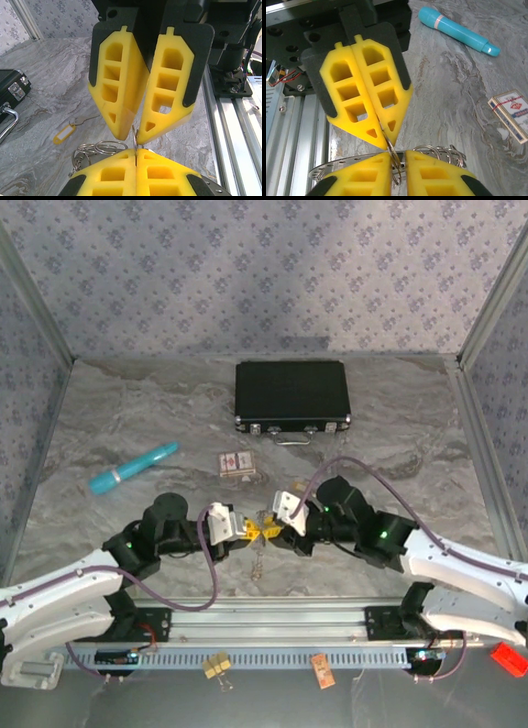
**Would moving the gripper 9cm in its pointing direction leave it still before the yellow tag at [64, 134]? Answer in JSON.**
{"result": true}

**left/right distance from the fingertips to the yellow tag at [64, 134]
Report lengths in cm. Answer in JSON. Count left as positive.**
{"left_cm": 13.5}

